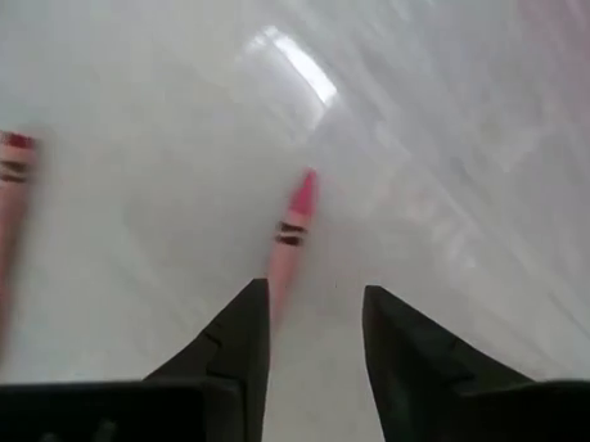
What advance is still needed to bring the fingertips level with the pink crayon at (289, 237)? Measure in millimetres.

~26 millimetres.

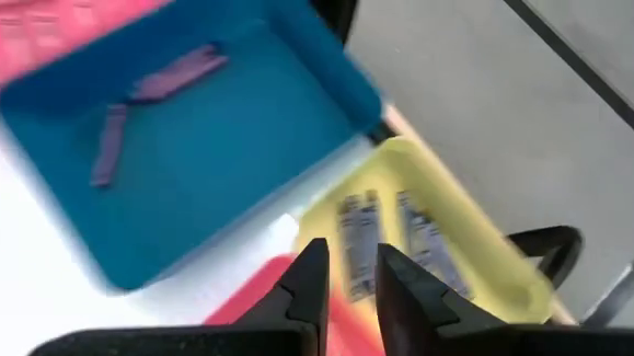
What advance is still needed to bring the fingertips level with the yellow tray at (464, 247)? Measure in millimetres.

~179 millimetres.

